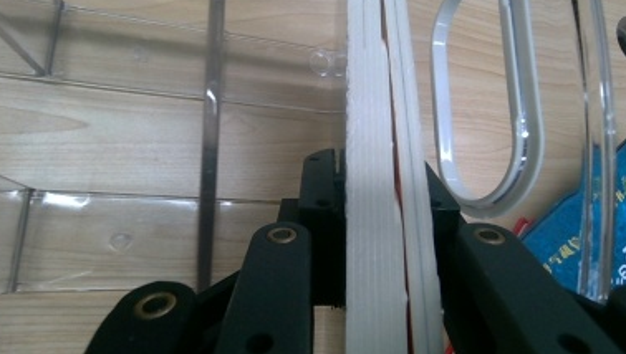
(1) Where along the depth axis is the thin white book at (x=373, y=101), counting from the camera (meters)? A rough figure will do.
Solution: About 0.09 meters.
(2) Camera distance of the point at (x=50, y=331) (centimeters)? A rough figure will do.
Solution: About 17 centimeters.
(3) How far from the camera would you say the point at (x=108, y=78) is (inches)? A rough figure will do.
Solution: About 8 inches.
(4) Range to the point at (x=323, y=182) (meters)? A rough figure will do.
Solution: About 0.10 meters.
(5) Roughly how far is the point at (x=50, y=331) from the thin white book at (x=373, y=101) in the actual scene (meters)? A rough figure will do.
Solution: About 0.18 meters.
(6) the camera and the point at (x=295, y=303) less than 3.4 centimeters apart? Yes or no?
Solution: No.
